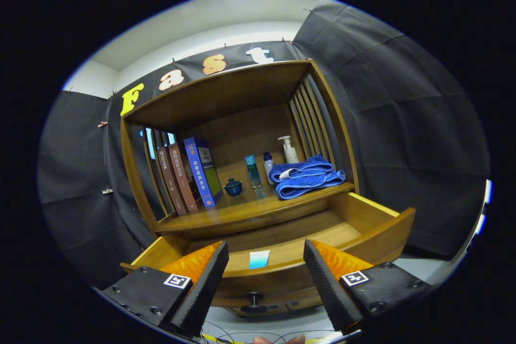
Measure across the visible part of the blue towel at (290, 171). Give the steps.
Real span ~ 16.3 cm
Endpoints: (269, 177), (329, 162)
Apparent span = sqrt((329 - 269)**2 + (177 - 162)**2) = 62 px
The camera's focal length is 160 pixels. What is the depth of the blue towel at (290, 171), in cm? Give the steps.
Distance = focal length * real span / apparent span = 160 * 16.3 / 62 = 42.1 cm
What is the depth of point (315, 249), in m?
0.112
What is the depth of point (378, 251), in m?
0.164
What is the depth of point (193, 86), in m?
0.288
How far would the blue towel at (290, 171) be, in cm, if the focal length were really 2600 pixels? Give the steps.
Distance = focal length * real span / apparent span = 2600 * 16.3 / 62 = 683.5 cm
